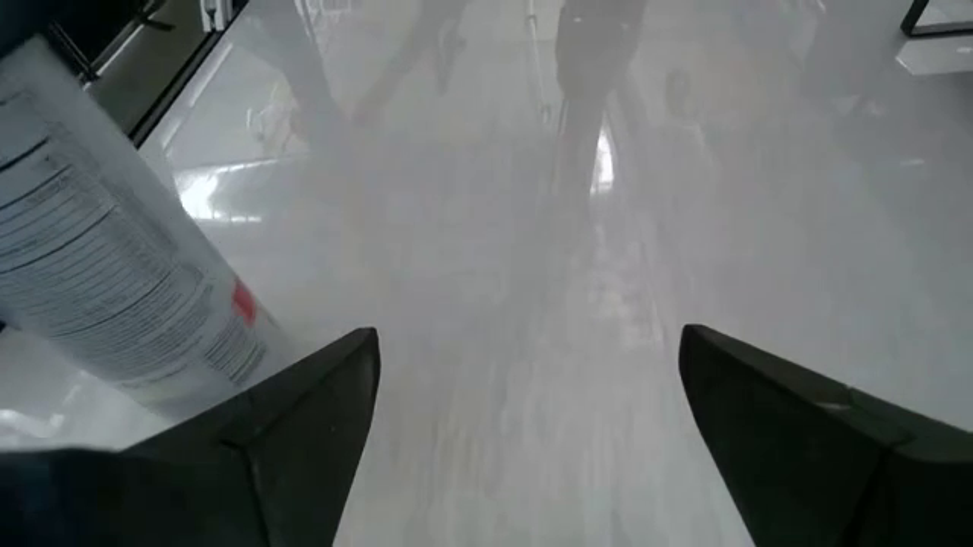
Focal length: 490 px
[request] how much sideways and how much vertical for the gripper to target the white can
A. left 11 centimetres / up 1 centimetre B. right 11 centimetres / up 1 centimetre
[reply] A
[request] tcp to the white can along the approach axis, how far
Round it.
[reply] 3 centimetres
